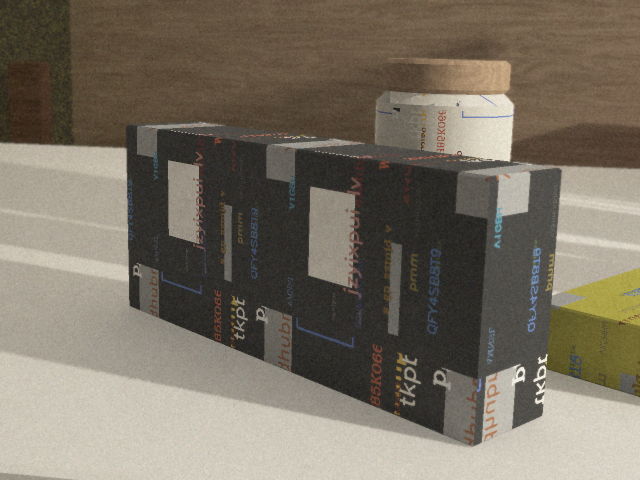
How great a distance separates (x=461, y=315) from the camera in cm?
28.2

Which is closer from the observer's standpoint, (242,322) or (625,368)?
(625,368)

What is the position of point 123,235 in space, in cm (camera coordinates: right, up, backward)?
(-12.8, 0.3, -59.1)

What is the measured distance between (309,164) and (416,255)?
2.25 inches

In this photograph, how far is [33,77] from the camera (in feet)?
10.263

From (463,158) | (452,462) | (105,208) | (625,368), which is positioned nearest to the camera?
(452,462)

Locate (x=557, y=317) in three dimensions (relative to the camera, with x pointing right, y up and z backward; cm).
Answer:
(9.2, -3.0, -35.1)

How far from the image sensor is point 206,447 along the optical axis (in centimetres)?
28.1

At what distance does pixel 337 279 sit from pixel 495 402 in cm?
7.0

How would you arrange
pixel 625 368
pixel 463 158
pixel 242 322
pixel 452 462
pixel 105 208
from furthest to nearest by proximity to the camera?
1. pixel 105 208
2. pixel 242 322
3. pixel 625 368
4. pixel 463 158
5. pixel 452 462

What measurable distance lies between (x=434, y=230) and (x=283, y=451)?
0.083 meters

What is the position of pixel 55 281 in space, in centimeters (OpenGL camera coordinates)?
(-13.7, -2.2, -47.2)

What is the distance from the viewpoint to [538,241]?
0.291m

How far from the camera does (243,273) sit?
14.21 inches

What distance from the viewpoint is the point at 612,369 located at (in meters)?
0.337

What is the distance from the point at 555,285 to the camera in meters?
0.489

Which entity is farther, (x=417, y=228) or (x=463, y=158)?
(x=463, y=158)

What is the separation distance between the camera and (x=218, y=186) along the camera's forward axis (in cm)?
36.6

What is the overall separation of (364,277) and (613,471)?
0.100 meters

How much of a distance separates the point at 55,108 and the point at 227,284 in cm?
357.1

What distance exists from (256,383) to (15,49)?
11.347ft

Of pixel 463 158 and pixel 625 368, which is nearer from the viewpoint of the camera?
pixel 463 158

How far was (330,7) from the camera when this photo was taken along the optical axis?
325.2 centimetres
